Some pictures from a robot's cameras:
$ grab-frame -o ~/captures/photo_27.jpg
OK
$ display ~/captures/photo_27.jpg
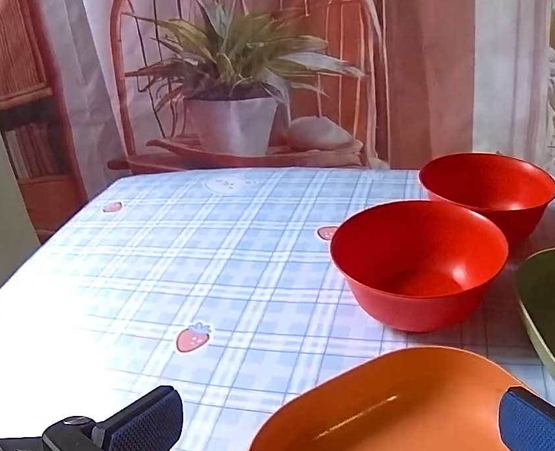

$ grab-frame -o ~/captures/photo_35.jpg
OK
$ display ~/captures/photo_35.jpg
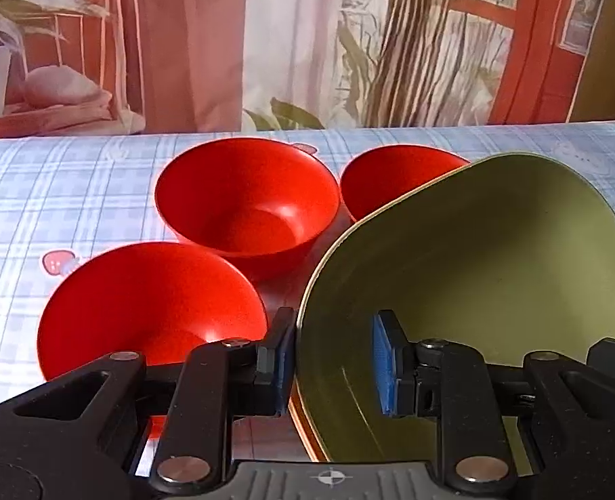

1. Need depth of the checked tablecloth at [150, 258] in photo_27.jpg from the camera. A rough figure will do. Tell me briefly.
About 43 centimeters from the camera.
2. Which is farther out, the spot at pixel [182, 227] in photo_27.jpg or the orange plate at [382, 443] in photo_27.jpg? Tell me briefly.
The spot at pixel [182, 227] in photo_27.jpg is further.
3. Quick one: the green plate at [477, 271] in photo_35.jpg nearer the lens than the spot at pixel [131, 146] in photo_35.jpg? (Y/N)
Y.
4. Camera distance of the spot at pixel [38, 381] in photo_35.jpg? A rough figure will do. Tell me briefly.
The camera is 25 centimeters from the spot at pixel [38, 381] in photo_35.jpg.
